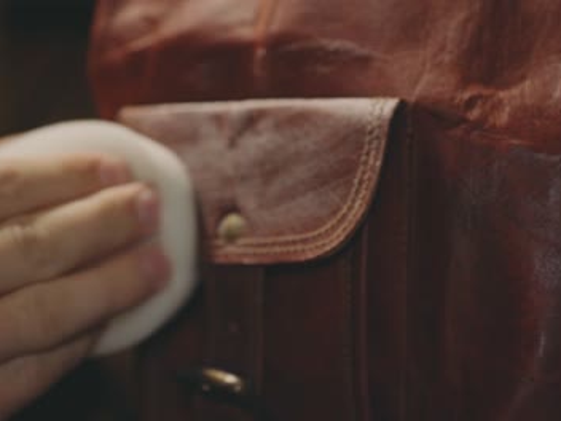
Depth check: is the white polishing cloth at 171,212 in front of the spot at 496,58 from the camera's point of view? no
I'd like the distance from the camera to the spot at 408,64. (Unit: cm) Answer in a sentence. The spot at 408,64 sits 35.6 centimetres from the camera.
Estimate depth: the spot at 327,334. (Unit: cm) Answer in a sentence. The estimated depth of the spot at 327,334 from the camera is 37.4 centimetres.
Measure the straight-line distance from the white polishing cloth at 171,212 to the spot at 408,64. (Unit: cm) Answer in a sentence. The direct distance between the white polishing cloth at 171,212 and the spot at 408,64 works out to 9.9 centimetres.
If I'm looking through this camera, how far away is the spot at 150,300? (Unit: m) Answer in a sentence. Relative to the camera, the spot at 150,300 sits at a depth of 0.398 metres.
